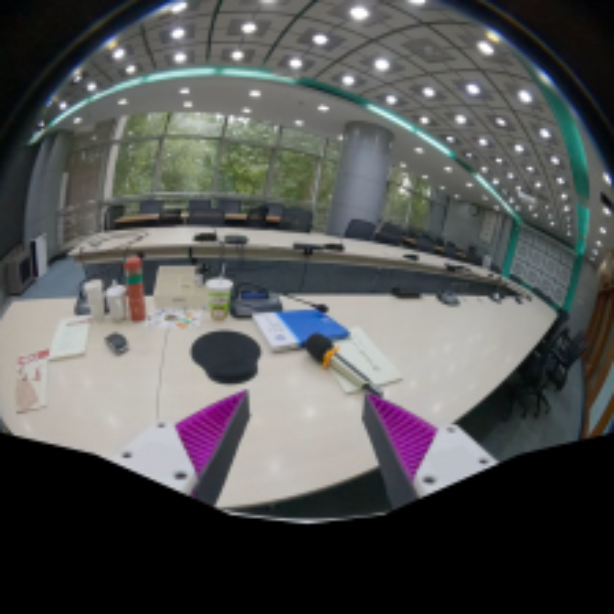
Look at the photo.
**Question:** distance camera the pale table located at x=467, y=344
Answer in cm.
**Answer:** roughly 97.2 cm

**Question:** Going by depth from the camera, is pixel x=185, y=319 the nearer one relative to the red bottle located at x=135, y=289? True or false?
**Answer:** false

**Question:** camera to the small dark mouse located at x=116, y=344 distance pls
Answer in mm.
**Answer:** roughly 528 mm

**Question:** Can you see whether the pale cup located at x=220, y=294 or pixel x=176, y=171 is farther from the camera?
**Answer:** pixel x=176, y=171

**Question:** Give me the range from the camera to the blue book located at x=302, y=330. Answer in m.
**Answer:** roughly 0.805 m

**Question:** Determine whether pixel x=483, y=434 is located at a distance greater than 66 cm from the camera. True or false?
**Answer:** true

